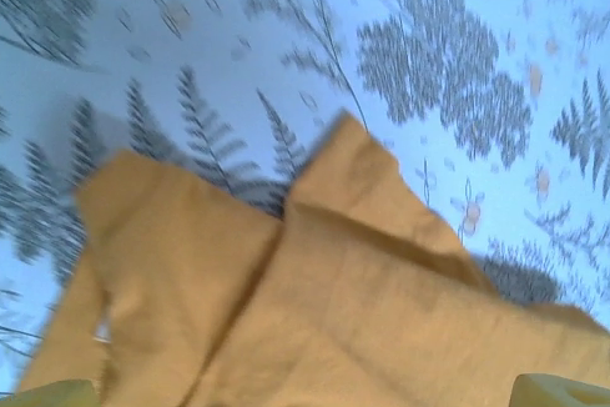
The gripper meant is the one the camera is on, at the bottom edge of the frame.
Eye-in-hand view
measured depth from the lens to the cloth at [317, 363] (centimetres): 16.6
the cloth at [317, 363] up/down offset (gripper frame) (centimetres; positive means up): -4.4
